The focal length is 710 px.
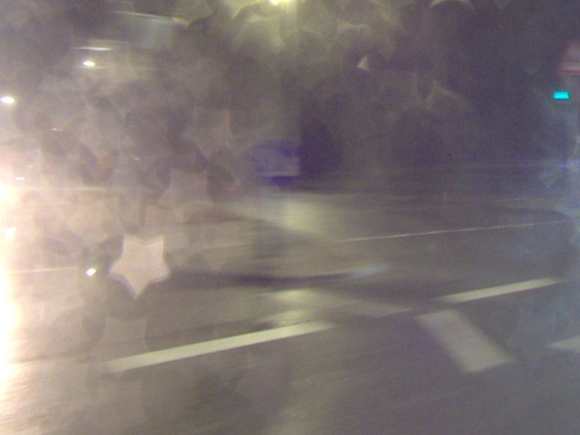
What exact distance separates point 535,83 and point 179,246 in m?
25.8

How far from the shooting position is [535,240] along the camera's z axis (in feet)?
32.3

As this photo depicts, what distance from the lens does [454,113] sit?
34311 millimetres

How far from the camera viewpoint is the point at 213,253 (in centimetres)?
886

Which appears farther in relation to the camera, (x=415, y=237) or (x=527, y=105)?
(x=527, y=105)

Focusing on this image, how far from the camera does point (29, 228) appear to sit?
509 inches

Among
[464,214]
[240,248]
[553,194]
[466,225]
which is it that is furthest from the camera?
[553,194]

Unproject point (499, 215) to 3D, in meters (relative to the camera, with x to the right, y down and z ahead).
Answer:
(4.09, -0.03, 13.67)

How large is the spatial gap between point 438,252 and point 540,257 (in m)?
1.23

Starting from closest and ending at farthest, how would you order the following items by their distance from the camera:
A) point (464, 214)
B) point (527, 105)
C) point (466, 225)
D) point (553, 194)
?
point (466, 225) → point (464, 214) → point (553, 194) → point (527, 105)

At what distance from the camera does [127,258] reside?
9.19 meters

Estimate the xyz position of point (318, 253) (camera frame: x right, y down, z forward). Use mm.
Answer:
(356, 407, 8672)

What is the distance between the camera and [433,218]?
42.5 ft

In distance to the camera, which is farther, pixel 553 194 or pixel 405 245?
pixel 553 194

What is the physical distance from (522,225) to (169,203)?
854 centimetres

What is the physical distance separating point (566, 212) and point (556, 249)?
6.08 meters

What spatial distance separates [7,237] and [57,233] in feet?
2.96

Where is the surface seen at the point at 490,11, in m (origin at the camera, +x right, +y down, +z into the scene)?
(9.68, -9.52, 32.94)

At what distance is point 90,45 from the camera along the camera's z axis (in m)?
10.6

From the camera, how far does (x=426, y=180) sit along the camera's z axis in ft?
92.7

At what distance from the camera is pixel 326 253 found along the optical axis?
8.66 m

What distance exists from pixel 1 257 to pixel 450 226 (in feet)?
22.4

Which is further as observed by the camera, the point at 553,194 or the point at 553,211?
the point at 553,194
